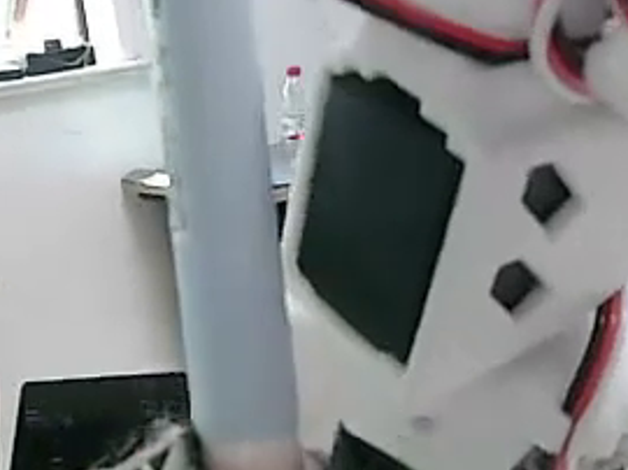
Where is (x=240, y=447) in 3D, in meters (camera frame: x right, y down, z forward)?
(-0.009, 0.025, 0.125)

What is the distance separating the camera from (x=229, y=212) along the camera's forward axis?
12.3 cm

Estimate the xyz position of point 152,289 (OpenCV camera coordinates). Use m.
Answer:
(-0.419, 0.142, 2.709)

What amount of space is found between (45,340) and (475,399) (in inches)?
97.39

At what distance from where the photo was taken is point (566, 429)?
184 mm

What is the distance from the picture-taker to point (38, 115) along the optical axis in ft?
8.218

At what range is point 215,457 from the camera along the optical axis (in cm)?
12.6

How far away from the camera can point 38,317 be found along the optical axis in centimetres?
252.9

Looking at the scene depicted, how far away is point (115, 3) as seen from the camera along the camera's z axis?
263.8 centimetres

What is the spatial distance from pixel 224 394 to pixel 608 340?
0.249 feet

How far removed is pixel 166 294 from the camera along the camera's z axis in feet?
8.961

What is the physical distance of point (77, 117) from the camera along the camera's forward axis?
2.567 m

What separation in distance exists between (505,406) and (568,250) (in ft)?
0.137

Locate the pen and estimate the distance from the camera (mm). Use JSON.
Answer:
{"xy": [219, 208], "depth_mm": 123}
